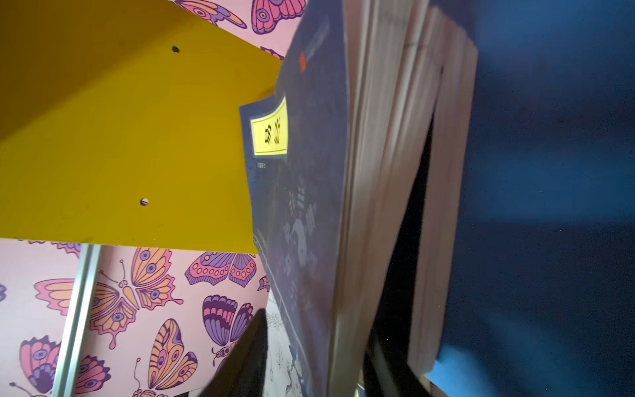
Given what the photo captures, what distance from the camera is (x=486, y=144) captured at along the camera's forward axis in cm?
9.0

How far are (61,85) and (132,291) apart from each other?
0.506 meters

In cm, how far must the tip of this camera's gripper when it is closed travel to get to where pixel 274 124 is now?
10.1

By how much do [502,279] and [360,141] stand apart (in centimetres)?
7.0

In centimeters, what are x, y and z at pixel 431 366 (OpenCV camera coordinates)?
(4.8, 6.6, 9.0)

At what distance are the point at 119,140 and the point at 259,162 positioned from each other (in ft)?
0.377

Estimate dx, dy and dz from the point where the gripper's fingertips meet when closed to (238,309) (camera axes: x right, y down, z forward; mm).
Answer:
(-207, 259, 540)

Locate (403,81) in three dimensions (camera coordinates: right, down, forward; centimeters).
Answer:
(2.7, -3.1, 6.6)

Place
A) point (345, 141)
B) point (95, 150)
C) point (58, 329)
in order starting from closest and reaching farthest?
point (345, 141) → point (95, 150) → point (58, 329)

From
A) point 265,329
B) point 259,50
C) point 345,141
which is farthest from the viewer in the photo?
point 259,50

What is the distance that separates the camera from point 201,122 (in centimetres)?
21.0

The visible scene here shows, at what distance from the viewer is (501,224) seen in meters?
0.082

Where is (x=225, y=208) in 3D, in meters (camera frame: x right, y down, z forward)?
(-0.087, 0.014, 0.223)

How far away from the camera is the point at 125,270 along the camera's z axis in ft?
1.652

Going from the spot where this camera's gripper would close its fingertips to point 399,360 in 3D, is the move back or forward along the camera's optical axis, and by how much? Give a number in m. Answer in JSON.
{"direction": "back", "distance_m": 0.028}

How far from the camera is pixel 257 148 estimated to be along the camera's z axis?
18.1cm

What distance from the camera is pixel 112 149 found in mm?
179

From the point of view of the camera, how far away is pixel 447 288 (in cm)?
9.3

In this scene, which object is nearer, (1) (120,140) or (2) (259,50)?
(1) (120,140)

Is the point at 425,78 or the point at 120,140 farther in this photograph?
the point at 120,140

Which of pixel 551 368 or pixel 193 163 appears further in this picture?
pixel 193 163

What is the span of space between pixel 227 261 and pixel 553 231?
0.640 meters

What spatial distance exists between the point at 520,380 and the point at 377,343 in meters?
0.047

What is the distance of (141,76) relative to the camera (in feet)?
0.613

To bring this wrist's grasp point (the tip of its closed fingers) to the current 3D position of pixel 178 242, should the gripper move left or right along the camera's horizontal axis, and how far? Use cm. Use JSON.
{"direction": "left", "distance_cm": 12.1}

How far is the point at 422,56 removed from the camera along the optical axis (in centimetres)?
6.7

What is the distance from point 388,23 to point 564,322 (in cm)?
9.5
